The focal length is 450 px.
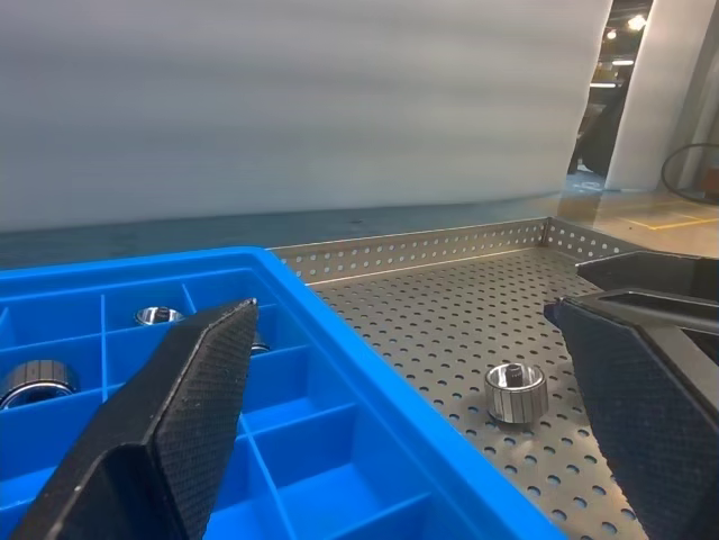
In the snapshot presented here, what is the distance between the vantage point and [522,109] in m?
0.76

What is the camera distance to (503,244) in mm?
565

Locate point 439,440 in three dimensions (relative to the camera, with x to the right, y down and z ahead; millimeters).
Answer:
(30, 64, 165)

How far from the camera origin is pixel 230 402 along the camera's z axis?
0.09 meters

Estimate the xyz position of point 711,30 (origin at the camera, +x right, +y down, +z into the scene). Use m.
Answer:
(0.709, -0.483, 0.871)

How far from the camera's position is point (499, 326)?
14.82 inches

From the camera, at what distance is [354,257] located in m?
0.46

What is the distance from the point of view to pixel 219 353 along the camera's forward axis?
3.18 inches

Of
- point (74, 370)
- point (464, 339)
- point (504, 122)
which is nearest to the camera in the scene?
point (74, 370)

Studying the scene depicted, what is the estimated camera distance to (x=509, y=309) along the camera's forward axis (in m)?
0.41

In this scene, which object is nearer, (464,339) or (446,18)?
(464,339)

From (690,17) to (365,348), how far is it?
105.6cm

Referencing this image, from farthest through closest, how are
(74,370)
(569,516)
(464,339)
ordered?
(464,339)
(74,370)
(569,516)

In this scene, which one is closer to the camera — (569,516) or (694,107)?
(569,516)

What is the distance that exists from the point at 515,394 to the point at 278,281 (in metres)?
0.16

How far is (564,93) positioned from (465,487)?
834 mm

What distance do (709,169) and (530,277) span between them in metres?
0.80

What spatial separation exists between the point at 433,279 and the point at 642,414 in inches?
15.67

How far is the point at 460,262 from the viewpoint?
523 mm

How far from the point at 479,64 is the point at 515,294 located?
42.4cm

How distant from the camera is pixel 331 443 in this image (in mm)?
202

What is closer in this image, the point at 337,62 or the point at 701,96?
the point at 337,62

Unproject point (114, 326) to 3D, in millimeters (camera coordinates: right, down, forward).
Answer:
(-160, 37, 284)
